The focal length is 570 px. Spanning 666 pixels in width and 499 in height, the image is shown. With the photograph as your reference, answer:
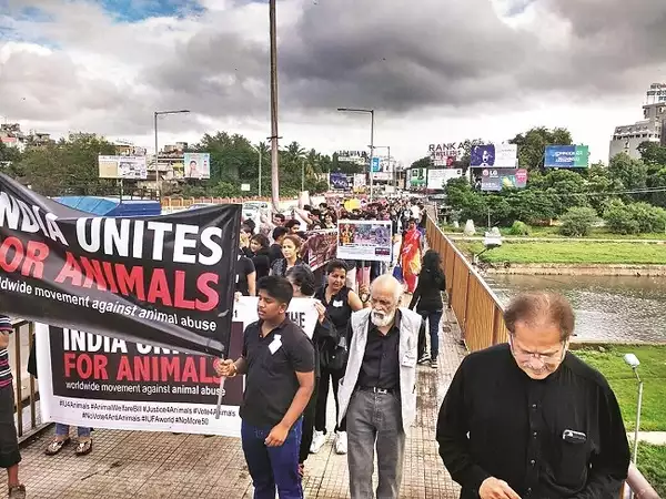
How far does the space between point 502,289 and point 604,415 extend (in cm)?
2742

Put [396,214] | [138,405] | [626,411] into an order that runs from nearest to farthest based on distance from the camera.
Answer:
[138,405] → [626,411] → [396,214]

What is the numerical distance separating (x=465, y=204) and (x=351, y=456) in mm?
50884

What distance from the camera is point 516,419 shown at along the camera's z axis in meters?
2.01

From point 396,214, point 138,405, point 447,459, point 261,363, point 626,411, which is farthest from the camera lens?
point 396,214

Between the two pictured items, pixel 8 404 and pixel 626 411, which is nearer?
pixel 8 404

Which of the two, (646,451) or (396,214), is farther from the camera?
(396,214)

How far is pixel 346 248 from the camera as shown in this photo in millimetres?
9828

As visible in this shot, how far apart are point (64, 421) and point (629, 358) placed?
18.7 feet

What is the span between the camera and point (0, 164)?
70.6 m

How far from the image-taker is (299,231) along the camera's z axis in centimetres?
925

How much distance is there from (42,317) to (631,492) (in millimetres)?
3458

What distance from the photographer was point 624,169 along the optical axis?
6425 centimetres

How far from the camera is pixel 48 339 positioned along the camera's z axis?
4621 mm

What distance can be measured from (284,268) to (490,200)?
159 feet

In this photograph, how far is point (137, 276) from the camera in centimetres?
368

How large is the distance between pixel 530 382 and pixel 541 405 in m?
0.09

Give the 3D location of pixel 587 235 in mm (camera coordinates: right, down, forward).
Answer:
(21797, -1187, 48500)

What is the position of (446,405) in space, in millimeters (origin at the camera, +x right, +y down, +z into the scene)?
(448, 614, 2232)

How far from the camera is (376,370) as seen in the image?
3.52m

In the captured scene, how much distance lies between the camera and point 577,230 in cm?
4806

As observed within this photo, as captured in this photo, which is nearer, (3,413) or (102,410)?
(3,413)

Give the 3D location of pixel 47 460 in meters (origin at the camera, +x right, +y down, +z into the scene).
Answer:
(-2.27, 1.68, 4.49)
